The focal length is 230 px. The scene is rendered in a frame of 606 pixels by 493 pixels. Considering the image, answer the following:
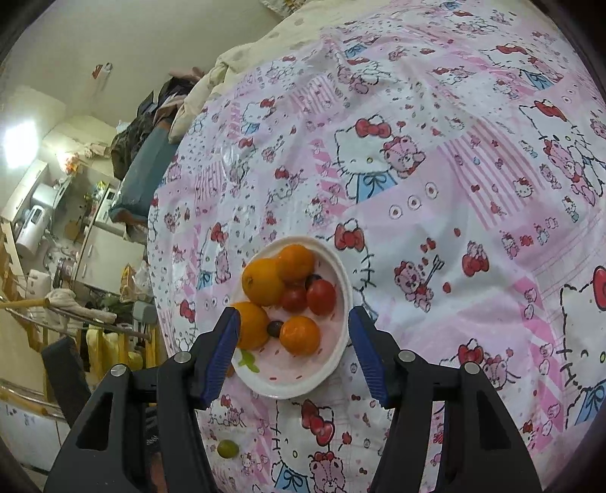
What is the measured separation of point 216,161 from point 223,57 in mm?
653

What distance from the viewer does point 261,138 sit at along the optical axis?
44.1 cm

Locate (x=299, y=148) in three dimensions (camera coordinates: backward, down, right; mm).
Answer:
(-362, -174, 9)

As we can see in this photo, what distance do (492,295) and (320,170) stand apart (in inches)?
10.58

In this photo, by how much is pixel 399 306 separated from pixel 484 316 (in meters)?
0.085

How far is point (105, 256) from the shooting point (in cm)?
194.8

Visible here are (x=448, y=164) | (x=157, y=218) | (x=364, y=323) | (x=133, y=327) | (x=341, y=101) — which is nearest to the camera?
(x=364, y=323)

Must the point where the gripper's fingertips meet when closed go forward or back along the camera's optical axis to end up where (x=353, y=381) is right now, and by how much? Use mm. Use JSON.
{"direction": "forward", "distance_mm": 69}

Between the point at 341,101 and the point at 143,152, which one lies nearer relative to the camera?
the point at 341,101

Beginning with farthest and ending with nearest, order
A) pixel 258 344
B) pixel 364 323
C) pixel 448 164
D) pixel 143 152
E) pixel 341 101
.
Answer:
pixel 143 152
pixel 341 101
pixel 258 344
pixel 448 164
pixel 364 323

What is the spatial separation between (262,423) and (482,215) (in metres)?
0.349

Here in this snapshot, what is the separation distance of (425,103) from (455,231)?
15.8cm

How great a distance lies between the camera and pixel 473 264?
16.3 centimetres

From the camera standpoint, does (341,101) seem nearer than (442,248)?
No

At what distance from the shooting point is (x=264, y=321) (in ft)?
0.923

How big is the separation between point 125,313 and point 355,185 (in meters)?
2.440

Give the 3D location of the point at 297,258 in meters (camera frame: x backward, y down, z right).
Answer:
(-0.263, 0.006, 0.004)

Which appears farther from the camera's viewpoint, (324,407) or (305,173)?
(305,173)

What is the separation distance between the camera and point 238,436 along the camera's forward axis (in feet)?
0.842

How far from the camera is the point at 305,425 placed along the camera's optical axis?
0.213 metres

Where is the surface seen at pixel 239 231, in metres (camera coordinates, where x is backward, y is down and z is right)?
(-0.385, -0.036, -0.091)

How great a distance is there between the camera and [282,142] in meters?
0.405

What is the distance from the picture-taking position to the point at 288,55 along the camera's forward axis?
52.8 centimetres

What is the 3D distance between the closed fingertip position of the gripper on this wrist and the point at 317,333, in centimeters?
11.9

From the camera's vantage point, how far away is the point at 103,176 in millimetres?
2132

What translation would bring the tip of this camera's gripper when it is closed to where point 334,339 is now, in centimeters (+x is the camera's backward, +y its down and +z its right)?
(-10.2, 5.4, 4.2)

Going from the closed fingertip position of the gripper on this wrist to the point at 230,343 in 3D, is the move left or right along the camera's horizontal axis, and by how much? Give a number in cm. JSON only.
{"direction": "left", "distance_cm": 3.0}
